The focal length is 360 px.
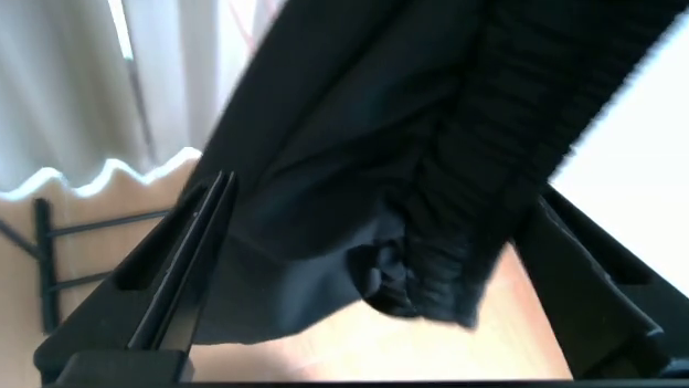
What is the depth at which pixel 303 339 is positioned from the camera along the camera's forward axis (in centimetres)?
119.8

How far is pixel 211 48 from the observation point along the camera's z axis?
89.4 cm

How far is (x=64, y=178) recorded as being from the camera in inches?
42.57

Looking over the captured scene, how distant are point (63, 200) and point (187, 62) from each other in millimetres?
644

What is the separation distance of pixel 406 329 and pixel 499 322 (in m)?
0.432

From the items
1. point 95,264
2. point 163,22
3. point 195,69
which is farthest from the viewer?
point 95,264

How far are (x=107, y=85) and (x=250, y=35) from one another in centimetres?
37.5

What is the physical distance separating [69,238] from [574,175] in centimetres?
176.9

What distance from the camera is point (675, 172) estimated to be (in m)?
1.113

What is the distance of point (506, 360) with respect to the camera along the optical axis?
141.0 cm

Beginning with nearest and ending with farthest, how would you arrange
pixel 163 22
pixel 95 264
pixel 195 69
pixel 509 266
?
pixel 163 22, pixel 195 69, pixel 95 264, pixel 509 266

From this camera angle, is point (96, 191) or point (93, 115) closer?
point (93, 115)

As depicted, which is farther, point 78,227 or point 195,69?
point 78,227

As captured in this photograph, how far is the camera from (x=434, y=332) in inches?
53.53

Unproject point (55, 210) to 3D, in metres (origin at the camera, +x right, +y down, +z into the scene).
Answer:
(-0.913, 0.053, 1.127)

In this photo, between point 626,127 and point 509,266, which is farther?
point 509,266

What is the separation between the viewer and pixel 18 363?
0.939m

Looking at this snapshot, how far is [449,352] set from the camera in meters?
1.351

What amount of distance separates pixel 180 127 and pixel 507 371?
147.9 cm

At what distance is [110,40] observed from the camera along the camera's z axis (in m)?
0.751

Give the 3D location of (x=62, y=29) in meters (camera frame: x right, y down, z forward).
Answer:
(-0.597, -0.349, 0.756)

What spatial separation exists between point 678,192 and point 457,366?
0.913m

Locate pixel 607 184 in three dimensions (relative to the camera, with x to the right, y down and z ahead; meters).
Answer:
(0.937, -0.035, 1.285)
